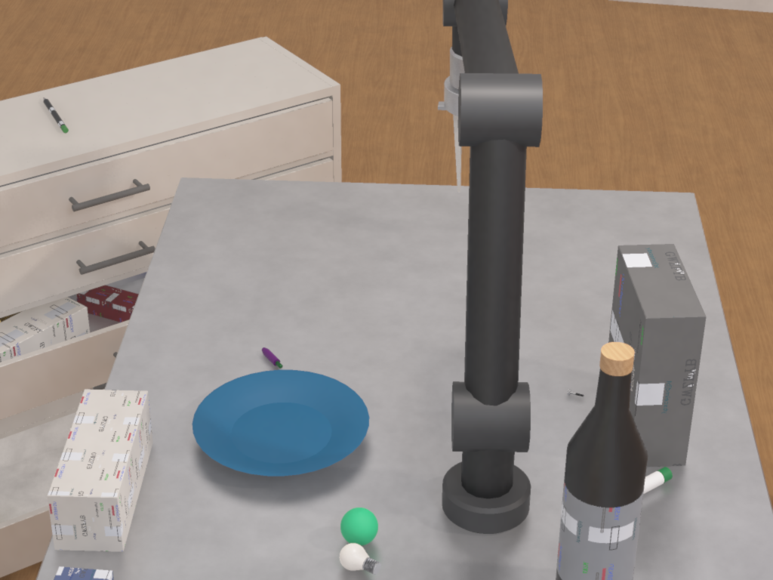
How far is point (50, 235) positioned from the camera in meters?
2.436

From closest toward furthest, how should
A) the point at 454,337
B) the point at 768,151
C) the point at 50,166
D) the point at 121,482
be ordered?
the point at 121,482, the point at 454,337, the point at 50,166, the point at 768,151

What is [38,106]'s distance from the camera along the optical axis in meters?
2.549

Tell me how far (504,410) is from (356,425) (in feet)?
0.827

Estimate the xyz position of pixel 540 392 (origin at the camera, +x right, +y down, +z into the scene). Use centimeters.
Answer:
(18.6, 12.3, 183.6)

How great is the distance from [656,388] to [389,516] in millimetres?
321

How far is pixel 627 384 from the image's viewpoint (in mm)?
1382

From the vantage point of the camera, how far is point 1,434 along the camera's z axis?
255.7 centimetres

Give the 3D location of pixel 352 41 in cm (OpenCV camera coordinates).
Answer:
(-9.7, -70.5, 431.9)

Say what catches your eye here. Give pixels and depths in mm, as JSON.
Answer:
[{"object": "plate", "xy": [281, 423], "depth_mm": 1774}, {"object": "plug", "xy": [272, 357], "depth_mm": 1880}]

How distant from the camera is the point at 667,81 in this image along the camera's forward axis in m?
4.097

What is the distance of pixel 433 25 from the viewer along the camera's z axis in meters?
4.422

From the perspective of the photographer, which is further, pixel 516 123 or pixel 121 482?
pixel 121 482

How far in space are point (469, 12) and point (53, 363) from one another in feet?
3.256

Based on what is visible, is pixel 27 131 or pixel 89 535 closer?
pixel 89 535

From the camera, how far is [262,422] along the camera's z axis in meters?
1.775

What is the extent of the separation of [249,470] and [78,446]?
0.616ft

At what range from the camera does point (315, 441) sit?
1.745 meters
